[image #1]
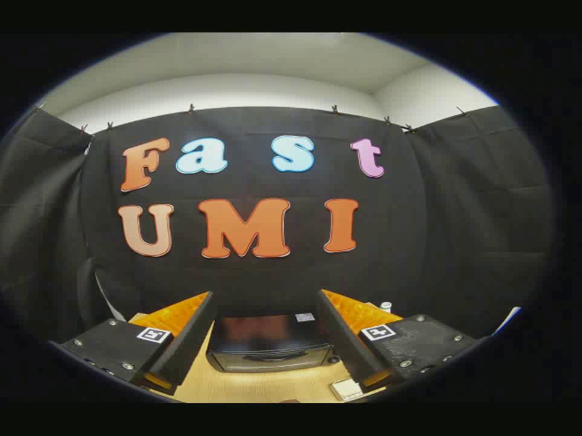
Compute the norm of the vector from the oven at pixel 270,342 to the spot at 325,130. They're about 1093 mm apart.
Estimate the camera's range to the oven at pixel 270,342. Close to 461 mm.
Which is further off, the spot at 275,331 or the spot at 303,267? The spot at 303,267, I'd say.
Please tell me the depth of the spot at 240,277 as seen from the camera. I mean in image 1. Approximately 837 mm.
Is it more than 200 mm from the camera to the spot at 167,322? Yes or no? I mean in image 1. no
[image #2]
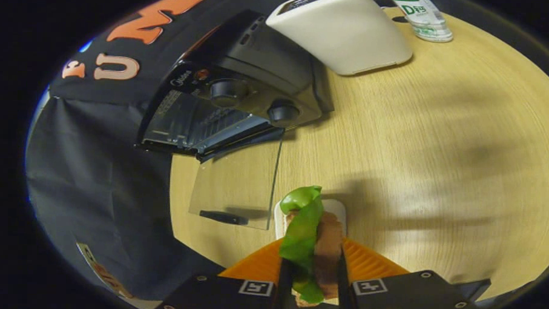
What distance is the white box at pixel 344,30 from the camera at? Estimated at 168 mm.
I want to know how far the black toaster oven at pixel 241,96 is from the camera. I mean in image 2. 180 mm or so.
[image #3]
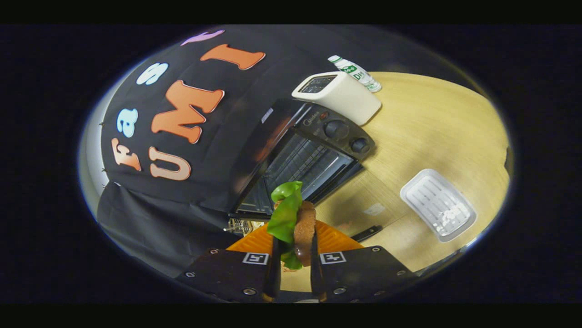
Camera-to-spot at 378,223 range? 211 mm or so.
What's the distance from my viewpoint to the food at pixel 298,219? Somewhere near 116 mm.
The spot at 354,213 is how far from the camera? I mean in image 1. Roughly 949 mm.
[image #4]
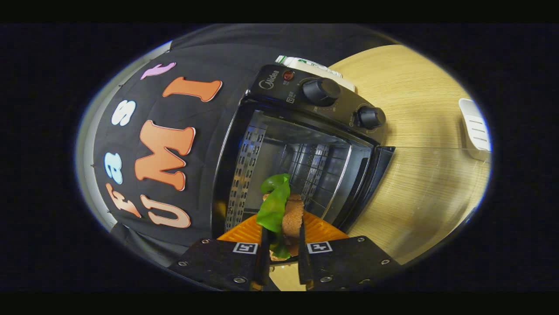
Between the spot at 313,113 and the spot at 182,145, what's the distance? approx 541 mm
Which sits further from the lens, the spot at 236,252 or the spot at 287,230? It would be the spot at 287,230.
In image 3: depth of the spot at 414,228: 151 mm, roughly.
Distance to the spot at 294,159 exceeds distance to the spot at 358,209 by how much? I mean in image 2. Just about 87 mm.
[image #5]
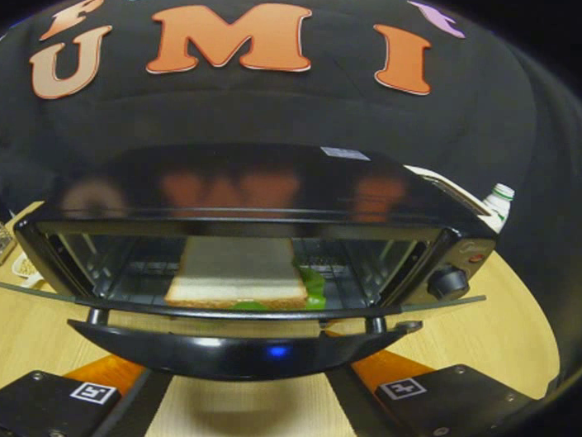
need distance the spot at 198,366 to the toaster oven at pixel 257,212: 107 mm or so.
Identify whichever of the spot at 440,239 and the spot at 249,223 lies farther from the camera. The spot at 440,239 is deeper.
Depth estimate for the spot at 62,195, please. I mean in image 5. 163 mm.
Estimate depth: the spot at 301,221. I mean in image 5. About 156 mm from the camera.
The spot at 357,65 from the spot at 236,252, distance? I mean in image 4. It's about 400 mm.
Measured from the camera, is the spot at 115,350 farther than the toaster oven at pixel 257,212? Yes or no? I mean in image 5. no
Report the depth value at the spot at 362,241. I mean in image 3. 220 mm, roughly.
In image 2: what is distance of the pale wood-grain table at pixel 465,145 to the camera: The camera is 125 mm from the pale wood-grain table at pixel 465,145.
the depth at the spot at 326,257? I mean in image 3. Estimated at 68 mm.
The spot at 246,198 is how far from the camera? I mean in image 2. Close to 341 mm.
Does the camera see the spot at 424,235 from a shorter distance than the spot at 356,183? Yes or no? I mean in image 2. yes
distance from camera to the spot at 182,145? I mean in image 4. Around 462 mm.
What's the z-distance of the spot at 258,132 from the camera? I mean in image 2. The depth is 332 mm.
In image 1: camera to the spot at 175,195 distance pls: Depth: 790 mm.
